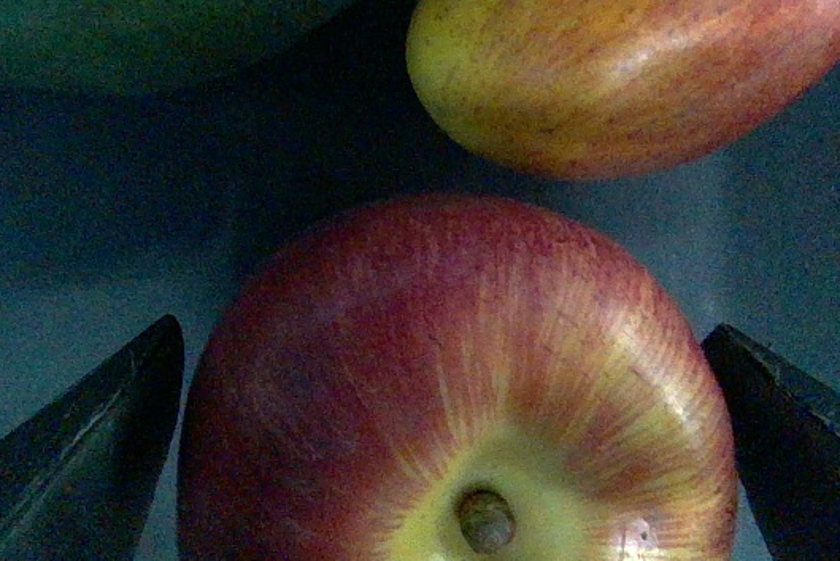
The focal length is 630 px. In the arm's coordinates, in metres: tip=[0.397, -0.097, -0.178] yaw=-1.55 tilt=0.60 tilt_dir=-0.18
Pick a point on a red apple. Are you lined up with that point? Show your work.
Red apple: at (439, 355)
Where the gripper would land if lowered straight down: (440, 343)
Error right in the image ≈ -0.007 m
Error up in the image ≈ 0.004 m
Image right, in the arm's axes = (cos(yaw), sin(yaw)) = (cos(-1.55), sin(-1.55)) = (0.021, -1.000)
Image up, in the arm's axes = (-sin(yaw), cos(yaw)) = (1.000, 0.021)
Move = error right × image right + error up × image up = -0.007 × (0.021, -1.000) + 0.004 × (1.000, 0.021) = (0.004, 0.007) m
Target = tip + move = (0.397, -0.097) + (0.004, 0.007) = (0.401, -0.090) m
Length of the move = √(0.004² + 0.007²) = 0.008 m
Lined up (within 0.02 m)? 0.008 < 0.02, so yes
